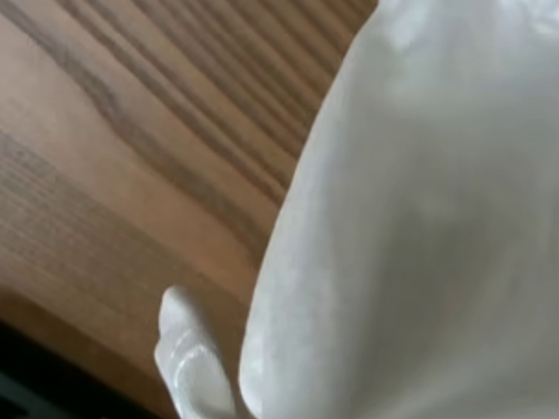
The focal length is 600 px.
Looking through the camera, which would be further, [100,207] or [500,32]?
[100,207]

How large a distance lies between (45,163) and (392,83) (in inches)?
5.23

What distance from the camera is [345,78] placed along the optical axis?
0.200 m

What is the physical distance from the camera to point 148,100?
0.713 ft

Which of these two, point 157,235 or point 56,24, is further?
point 157,235

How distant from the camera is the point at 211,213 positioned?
23.5cm

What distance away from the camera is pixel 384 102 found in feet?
0.666

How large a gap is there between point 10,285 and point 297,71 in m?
0.156

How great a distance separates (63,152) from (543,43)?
174 mm

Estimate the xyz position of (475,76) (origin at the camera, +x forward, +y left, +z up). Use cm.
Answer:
(20.2, -6.6, 4.4)

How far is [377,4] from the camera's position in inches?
7.68

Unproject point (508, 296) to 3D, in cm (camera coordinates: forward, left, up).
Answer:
(22.0, -8.5, -3.2)

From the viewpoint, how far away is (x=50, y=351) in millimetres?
274

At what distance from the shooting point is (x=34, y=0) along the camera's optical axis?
0.676ft

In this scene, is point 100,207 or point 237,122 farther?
point 100,207

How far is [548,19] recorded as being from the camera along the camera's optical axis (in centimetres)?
19.5

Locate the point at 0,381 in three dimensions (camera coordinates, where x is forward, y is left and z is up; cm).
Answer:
(25.4, 11.9, -7.4)

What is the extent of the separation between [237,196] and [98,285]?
0.247 ft

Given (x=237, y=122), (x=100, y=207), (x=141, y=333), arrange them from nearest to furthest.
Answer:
1. (x=237, y=122)
2. (x=100, y=207)
3. (x=141, y=333)

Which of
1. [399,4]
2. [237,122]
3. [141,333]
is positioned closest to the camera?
[399,4]

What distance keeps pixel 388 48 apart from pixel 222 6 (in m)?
0.056

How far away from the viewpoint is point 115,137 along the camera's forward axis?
0.225 m
